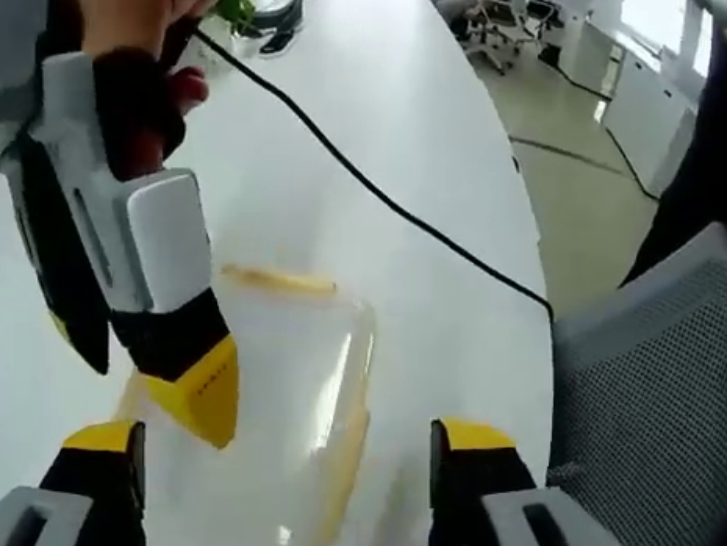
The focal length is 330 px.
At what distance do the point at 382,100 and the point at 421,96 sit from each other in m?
0.064

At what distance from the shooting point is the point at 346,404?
0.676 ft

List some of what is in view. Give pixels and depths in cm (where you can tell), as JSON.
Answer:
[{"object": "plant", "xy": [235, 8], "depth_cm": 39.8}, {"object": "clear plastic container", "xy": [258, 423]}, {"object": "grey mesh chair", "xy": [657, 391]}, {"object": "white table", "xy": [407, 94], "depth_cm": 42.6}, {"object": "black cable", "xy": [391, 204]}]

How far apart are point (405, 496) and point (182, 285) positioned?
0.188m

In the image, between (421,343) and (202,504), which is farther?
(421,343)

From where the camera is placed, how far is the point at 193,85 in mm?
109

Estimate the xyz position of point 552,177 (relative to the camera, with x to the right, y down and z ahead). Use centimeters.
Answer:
(109.2, -51.7, 159.8)

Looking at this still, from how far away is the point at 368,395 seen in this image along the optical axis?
210 mm

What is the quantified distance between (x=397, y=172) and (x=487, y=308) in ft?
0.536

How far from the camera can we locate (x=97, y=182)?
5.1 centimetres

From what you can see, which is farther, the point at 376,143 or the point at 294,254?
the point at 376,143

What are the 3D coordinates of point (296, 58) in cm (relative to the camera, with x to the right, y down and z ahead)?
(-10.5, -38.9, 50.3)

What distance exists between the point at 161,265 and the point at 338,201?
0.816 ft

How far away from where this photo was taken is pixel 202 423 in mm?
81

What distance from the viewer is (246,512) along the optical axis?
160 millimetres

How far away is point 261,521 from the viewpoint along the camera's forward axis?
0.517ft

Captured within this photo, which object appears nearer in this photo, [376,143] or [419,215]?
[419,215]

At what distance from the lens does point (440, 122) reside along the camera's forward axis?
1.273 ft
